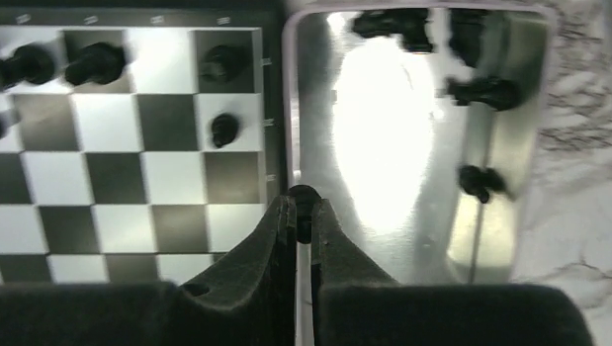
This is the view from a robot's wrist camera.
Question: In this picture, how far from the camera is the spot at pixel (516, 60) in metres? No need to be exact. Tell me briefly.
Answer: Somewhere near 0.21m.

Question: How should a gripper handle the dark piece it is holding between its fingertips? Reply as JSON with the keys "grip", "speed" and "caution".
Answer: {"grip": "light but firm, keeping the piece centred between the fingertips", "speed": "slow", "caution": "avoid knocking over other pieces when setting it down"}

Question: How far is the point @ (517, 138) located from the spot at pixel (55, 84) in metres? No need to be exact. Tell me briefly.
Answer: That's roughly 0.24m.

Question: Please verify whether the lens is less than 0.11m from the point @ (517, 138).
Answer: no

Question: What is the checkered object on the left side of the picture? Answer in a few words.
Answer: A chessboard

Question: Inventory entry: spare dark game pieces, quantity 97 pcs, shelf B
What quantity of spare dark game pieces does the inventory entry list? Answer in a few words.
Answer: 97 pcs

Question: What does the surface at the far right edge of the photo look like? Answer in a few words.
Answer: White marble with grey veins

